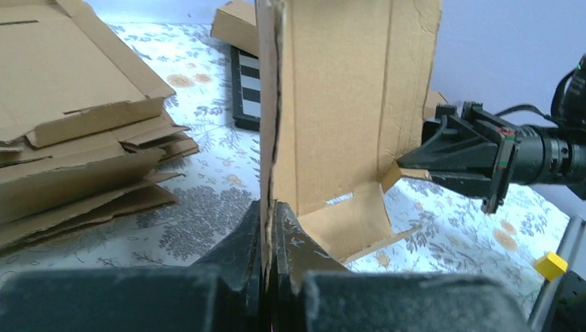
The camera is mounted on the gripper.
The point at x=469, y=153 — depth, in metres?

0.296 m.

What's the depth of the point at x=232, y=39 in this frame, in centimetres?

59.9 cm.

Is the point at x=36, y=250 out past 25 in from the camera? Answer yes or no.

No.

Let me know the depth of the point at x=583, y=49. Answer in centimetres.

60.2 cm.

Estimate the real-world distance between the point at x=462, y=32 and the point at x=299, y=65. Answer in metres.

0.619 m.

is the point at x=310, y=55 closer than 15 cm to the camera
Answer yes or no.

No.

